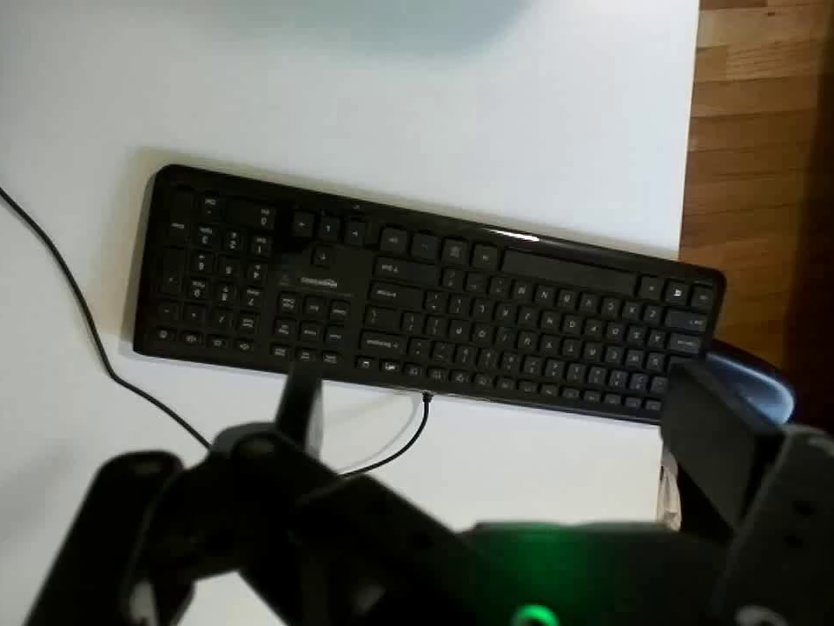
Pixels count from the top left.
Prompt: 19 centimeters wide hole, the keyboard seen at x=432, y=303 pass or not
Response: yes

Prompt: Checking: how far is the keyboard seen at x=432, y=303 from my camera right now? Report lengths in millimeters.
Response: 482 millimeters

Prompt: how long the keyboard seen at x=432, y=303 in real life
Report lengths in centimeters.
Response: 44.9 centimeters

